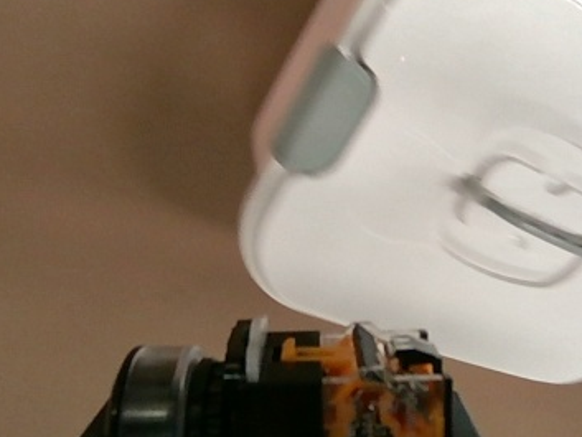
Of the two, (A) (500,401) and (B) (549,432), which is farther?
(B) (549,432)

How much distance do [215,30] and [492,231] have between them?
231mm

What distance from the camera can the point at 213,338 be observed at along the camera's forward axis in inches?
22.99

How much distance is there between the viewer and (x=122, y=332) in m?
0.56

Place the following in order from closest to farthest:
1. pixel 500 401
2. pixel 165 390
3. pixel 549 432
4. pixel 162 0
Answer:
pixel 165 390 → pixel 162 0 → pixel 500 401 → pixel 549 432

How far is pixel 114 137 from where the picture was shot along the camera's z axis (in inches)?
18.47

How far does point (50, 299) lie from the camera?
0.53 metres

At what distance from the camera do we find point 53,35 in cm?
42.5

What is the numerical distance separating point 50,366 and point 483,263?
1.245 ft

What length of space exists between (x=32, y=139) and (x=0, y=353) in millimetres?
198

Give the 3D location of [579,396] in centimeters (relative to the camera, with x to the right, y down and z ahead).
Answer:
(34.4, 21.2, 74.8)

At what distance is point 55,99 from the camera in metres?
0.45

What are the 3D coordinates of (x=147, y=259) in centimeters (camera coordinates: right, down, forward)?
(-11.6, 3.3, 52.8)

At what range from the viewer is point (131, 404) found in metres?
0.12

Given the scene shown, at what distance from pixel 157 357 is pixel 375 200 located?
235mm

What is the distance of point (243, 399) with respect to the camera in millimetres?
120

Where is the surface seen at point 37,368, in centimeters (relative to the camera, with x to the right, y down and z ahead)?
(-21.6, 12.8, 56.1)

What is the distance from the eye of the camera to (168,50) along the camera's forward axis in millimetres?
444

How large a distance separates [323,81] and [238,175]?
205 mm

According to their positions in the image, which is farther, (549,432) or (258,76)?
(549,432)

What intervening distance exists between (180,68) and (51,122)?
0.10 meters

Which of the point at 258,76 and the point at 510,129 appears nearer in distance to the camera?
the point at 510,129

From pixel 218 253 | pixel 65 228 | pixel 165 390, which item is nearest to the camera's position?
pixel 165 390
